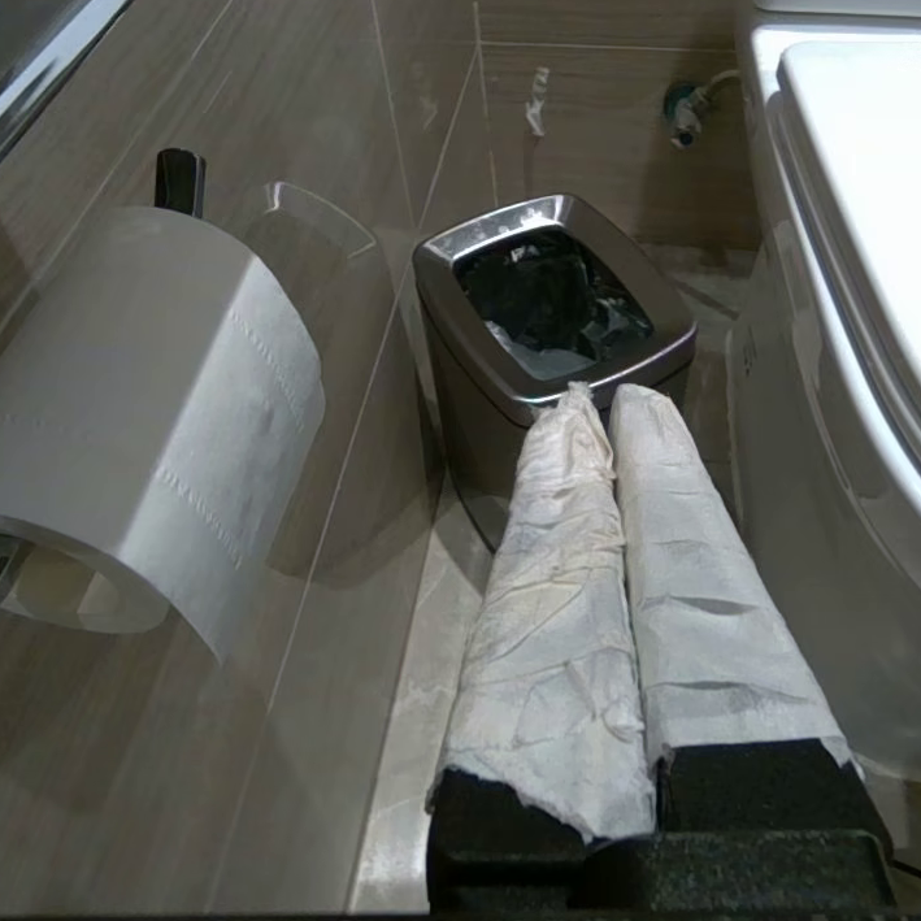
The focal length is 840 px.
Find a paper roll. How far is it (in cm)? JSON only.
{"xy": [121, 417], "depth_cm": 19.8}
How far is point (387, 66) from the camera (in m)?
0.616
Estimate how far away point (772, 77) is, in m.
0.607
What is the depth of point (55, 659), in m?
0.295
